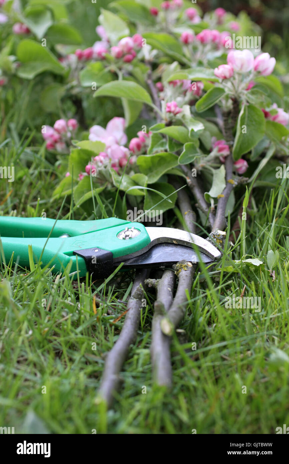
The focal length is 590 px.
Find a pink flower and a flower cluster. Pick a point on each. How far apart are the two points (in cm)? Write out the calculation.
Pink flower: pixel (110, 133), depth ≈ 44.6 cm
Flower cluster: pixel (59, 134), depth ≈ 46.8 cm
Offset across the image ≈ 4.1 cm
Depth offset = 46.8 - 44.6 = 2.2 cm
Straight-line distance = √(offset across the image² + depth offset²) = √(4.1² + 2.2²) = 4.7 cm
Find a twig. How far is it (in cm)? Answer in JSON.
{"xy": [123, 340], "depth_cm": 30.8}
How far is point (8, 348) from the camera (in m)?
0.308
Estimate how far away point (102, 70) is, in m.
0.501
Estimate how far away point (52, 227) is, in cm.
36.7
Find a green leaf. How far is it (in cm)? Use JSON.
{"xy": [124, 91], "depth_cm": 43.4}
